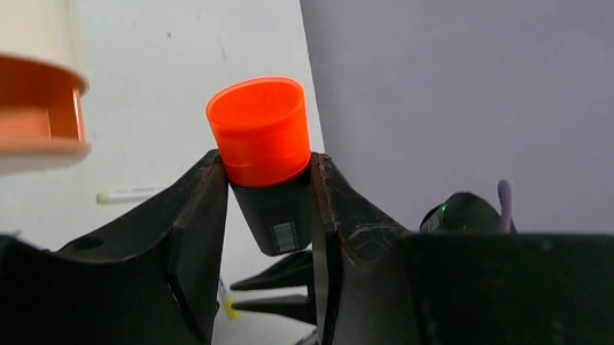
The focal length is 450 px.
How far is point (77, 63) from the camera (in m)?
0.237
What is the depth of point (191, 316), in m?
0.083
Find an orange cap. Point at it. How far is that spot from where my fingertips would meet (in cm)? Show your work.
Where the fingertips would meet: at (268, 161), depth: about 14.9 cm
Orange cap: at (256, 117), depth: about 12.3 cm
Forward = object depth - fingertip depth = 12.3 - 14.9 = -2.6 cm
Right of the fingertips: about -0.2 cm
Down from the fingertips: about -1.5 cm
Straight-line distance = sqrt(forward^2 + right^2 + down^2) = sqrt((-2.6)^2 + (-0.2)^2 + (-1.5)^2) = 3.0 cm
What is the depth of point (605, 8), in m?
0.717
